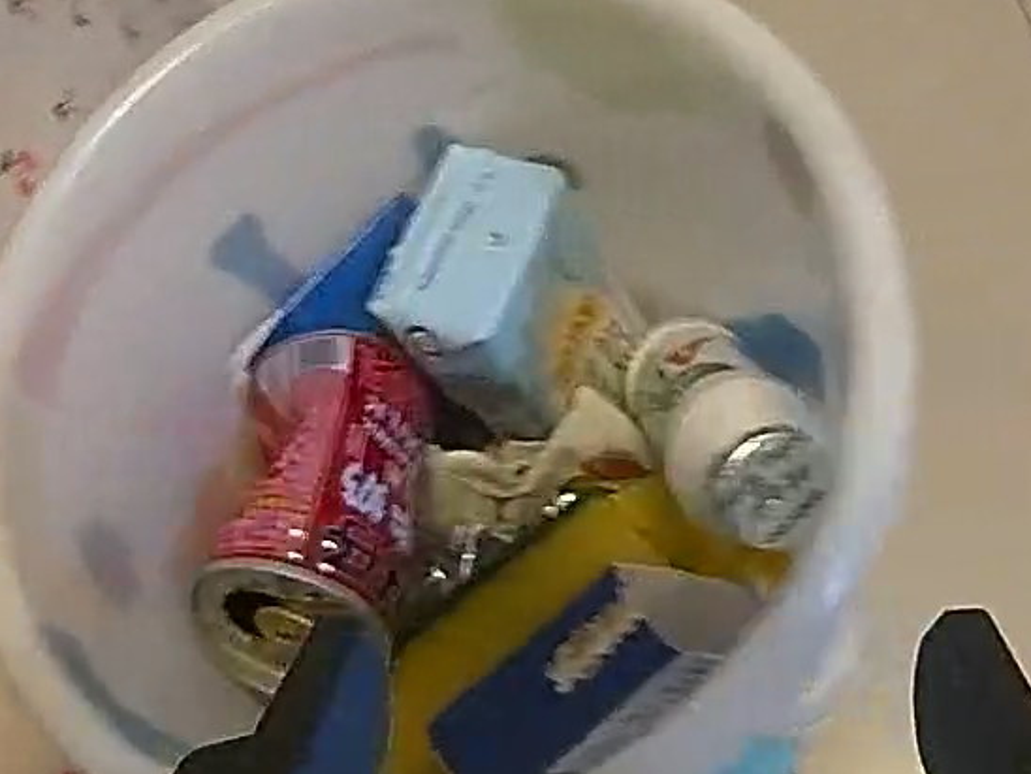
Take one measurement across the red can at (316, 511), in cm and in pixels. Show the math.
True span: about 3.9 cm
Edge pixels: (249, 493), (412, 537)
Span in the image = sqrt((412 - 249)^2 + (537 - 493)^2) = 169 px
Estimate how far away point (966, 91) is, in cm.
56.2
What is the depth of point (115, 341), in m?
0.247
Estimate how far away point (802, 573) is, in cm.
17.4
